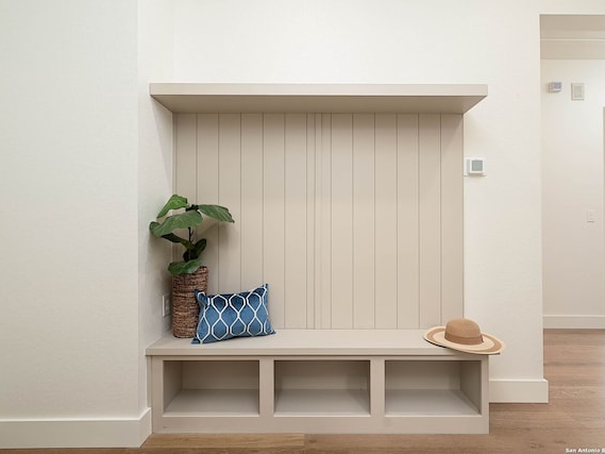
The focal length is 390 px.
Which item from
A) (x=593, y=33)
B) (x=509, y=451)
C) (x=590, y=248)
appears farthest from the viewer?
(x=590, y=248)

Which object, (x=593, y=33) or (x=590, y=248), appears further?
(x=590, y=248)

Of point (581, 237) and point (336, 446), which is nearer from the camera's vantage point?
point (336, 446)

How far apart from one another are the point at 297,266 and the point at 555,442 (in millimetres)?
1662

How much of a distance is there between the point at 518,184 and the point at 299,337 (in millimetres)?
1673

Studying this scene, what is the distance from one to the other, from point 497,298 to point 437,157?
3.19ft

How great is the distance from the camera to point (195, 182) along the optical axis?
2521 mm

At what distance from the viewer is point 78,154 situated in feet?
6.75

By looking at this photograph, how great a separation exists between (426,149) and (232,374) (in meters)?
1.89

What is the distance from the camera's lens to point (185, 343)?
86.3 inches

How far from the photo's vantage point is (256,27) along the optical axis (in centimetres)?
255

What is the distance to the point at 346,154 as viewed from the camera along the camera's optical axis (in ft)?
8.15

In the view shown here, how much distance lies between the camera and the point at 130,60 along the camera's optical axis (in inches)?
80.7

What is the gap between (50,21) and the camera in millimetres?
2061

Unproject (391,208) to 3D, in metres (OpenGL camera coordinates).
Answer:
(0.57, 0.11, -2.47)

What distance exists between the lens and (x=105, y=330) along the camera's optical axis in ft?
6.75

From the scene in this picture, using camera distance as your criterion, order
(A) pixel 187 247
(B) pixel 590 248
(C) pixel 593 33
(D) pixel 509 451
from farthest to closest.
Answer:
(B) pixel 590 248, (C) pixel 593 33, (A) pixel 187 247, (D) pixel 509 451

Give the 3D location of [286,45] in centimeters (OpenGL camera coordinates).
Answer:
(-10, 117, -254)

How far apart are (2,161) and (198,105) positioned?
103 centimetres

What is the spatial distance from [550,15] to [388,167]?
1.42m

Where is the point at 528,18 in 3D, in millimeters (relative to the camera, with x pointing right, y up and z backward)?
(1444, 1327, -2460)

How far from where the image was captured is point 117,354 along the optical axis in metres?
2.06
